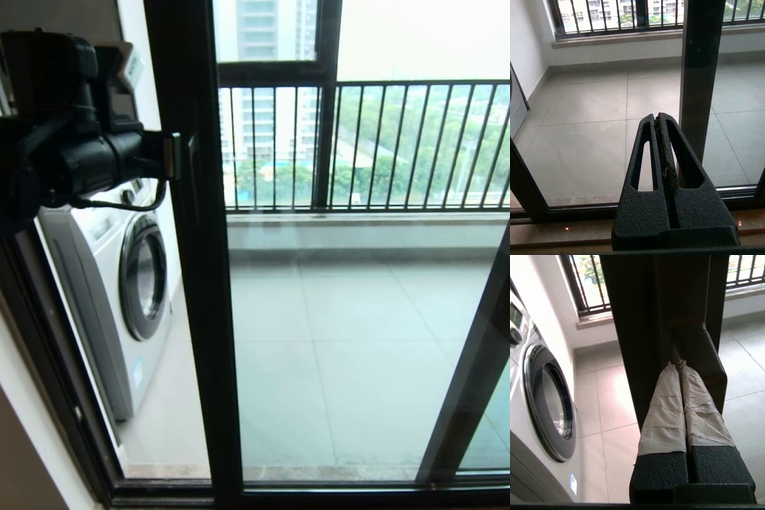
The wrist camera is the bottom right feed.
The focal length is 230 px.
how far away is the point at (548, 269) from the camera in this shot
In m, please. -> 1.601m.
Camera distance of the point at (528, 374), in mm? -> 799mm.
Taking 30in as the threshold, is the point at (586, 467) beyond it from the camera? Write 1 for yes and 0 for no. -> 1
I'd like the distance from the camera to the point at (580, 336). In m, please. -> 1.953m.
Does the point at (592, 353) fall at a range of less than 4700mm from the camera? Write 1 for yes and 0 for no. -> 1
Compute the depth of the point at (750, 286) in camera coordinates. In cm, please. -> 184.5cm.
